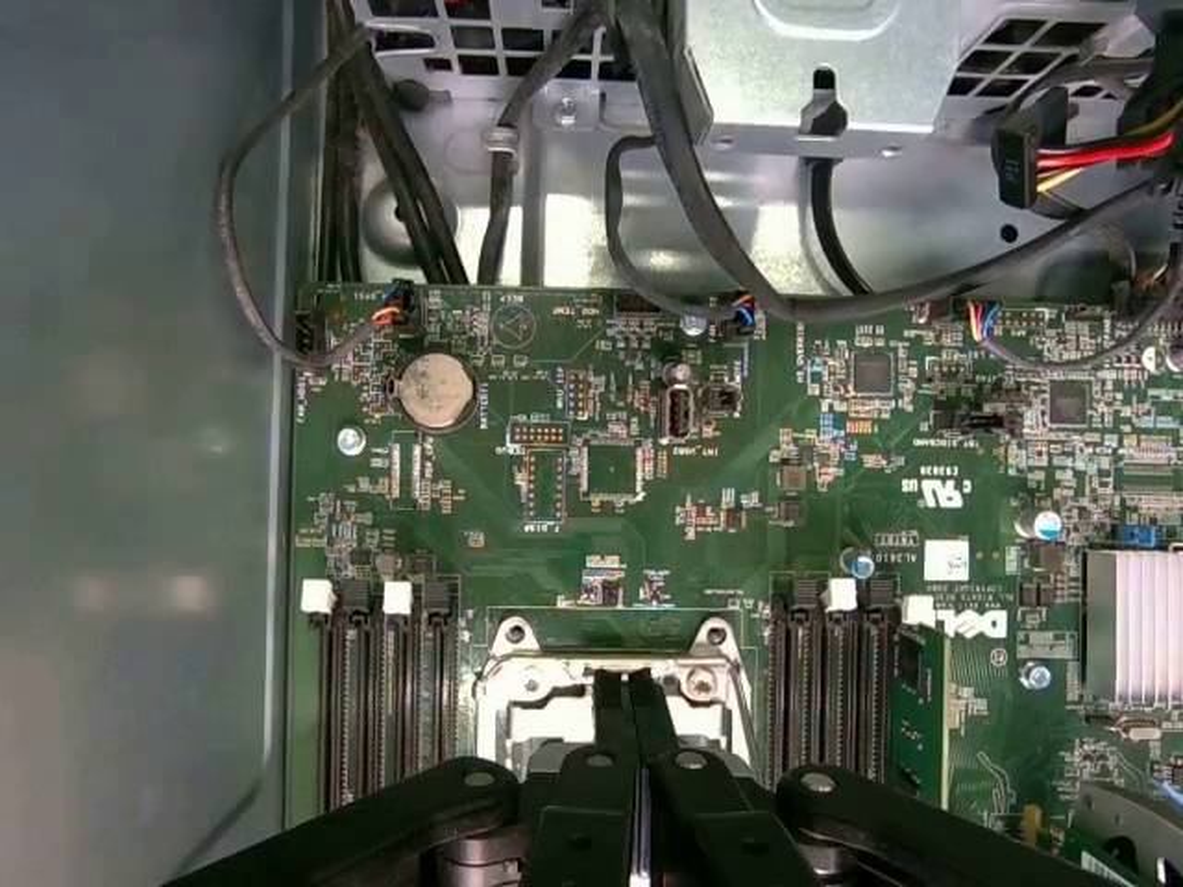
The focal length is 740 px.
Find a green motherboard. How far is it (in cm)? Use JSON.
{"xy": [597, 470], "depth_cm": 20.8}
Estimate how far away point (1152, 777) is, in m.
0.21
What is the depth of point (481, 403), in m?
0.21
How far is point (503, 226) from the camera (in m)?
0.22
